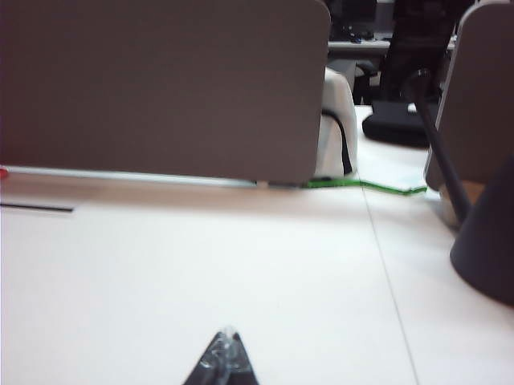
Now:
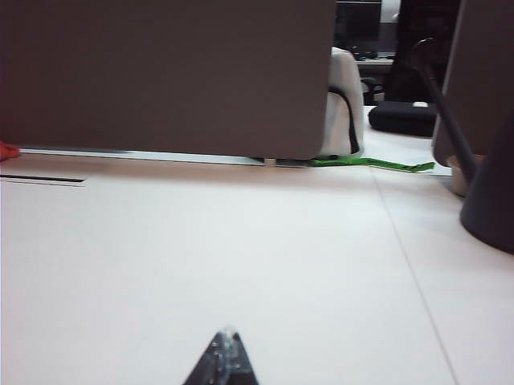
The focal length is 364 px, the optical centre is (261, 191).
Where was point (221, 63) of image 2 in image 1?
[212, 90]
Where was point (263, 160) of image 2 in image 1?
[256, 183]
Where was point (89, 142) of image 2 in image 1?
[79, 164]
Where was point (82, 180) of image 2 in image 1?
[71, 210]
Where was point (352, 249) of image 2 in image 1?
[343, 298]
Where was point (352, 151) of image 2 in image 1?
[346, 173]
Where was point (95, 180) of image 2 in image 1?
[85, 207]
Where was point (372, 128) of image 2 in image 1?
[365, 137]
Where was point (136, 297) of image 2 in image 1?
[131, 365]
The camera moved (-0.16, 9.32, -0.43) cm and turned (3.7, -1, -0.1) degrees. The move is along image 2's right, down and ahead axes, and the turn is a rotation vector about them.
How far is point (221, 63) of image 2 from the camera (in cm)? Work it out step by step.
Same point in image 1: (212, 90)
Lens distortion: small
With the camera's turn undone = (212, 90) rotated by (-3.7, 1, 0.1) degrees = (219, 115)
Disparity in y = 115 - 63 = 52 px
Pixels from centre = 115 - 191 = -76 px
Depth = (focal length × move down - pixels from centre × move ahead) / disparity = (364 × 9.32 - (-76) × (-0.43)) / 52 = (3392.48 - 32.68) / 52 = 3359.8 / 52 = 64.6 cm
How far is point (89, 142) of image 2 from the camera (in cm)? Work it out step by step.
Same point in image 1: (79, 164)
Lens distortion: small
With the camera's turn undone = (79, 164) rotated by (-3.7, 1, 0.1) degrees = (87, 187)
Disparity in y = 187 - 142 = 45 px
Pixels from centre = 187 - 191 = -4 px
Depth = (focal length × move down - pixels from centre × move ahead) / disparity = (364 × 9.32 - (-4) × (-0.43)) / 45 = (3392.48 - 1.72) / 45 = 3390.76 / 45 = 75.4 cm
